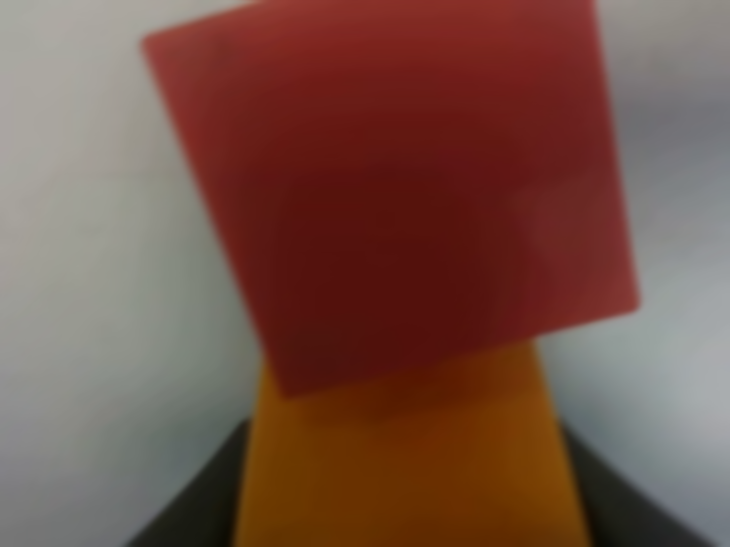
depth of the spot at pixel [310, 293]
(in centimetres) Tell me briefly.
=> Maybe 8.0 cm.
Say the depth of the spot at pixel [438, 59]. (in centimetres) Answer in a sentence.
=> It's 7.1 cm away.
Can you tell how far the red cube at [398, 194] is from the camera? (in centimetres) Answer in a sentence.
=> The red cube at [398, 194] sits about 7.6 cm away.
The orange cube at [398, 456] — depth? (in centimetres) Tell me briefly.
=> About 9.2 cm.
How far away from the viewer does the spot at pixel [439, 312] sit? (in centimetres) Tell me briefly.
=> 8.1 cm, roughly.
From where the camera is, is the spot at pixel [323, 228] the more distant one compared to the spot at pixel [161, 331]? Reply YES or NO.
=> NO
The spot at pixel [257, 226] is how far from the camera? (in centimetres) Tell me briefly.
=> 7.7 cm, roughly.
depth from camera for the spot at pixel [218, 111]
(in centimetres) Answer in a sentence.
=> I'd say 7.2 cm.
